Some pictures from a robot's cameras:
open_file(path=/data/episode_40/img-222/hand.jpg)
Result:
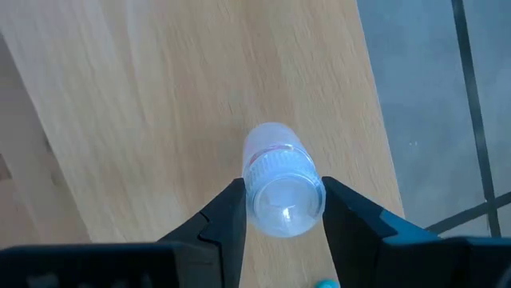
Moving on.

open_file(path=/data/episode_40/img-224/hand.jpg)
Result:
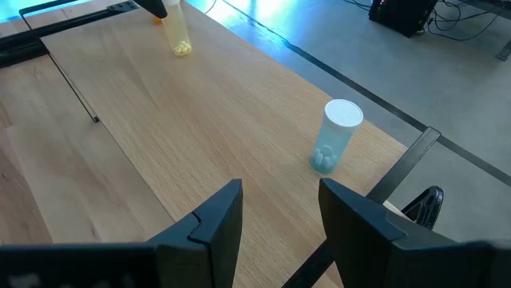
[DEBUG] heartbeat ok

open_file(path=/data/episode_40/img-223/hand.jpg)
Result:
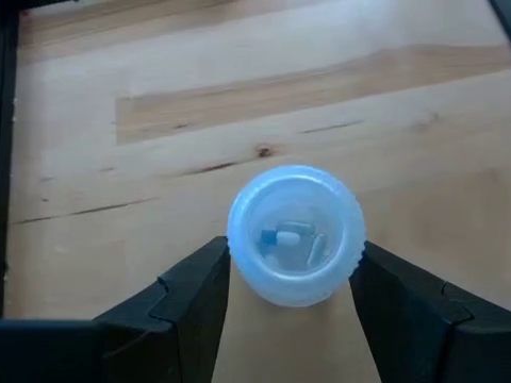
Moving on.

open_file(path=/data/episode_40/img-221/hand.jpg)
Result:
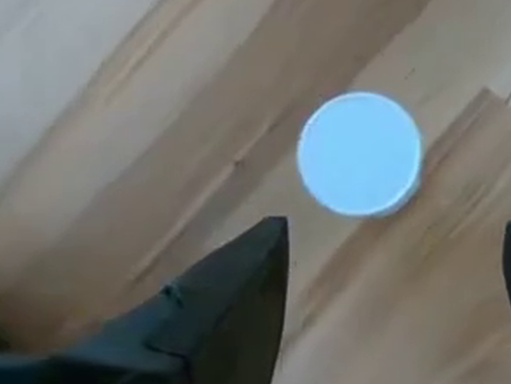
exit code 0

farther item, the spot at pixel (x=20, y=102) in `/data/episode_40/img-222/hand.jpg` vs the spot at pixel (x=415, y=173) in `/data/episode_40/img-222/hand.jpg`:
the spot at pixel (x=415, y=173) in `/data/episode_40/img-222/hand.jpg`
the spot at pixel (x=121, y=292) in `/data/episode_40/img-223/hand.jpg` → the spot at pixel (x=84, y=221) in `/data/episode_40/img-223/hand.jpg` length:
3.7 centimeters
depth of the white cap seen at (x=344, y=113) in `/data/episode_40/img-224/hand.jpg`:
17.6 centimeters
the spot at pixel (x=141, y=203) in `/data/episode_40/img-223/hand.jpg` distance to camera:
15.4 centimeters
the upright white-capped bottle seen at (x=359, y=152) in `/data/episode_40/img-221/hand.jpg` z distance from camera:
11.9 centimeters
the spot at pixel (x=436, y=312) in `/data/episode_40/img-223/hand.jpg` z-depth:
6.2 centimeters
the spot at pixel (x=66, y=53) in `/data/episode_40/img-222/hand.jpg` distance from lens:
13.0 centimeters
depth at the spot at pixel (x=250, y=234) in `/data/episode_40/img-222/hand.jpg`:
15.9 centimeters
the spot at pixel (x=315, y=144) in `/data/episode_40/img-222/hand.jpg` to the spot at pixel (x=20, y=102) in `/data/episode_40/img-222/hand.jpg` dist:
28.4 centimeters
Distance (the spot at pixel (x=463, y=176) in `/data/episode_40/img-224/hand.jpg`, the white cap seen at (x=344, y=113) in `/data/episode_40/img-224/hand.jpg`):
167.4 centimeters
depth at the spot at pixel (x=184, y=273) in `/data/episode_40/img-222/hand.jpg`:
4.0 centimeters
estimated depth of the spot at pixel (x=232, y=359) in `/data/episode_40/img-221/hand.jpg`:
7.2 centimeters
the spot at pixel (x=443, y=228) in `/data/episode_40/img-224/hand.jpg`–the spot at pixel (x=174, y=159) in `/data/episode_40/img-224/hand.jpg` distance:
145.1 centimeters
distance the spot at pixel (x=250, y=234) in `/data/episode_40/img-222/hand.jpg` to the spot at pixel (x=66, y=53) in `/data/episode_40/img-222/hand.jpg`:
14.1 centimeters
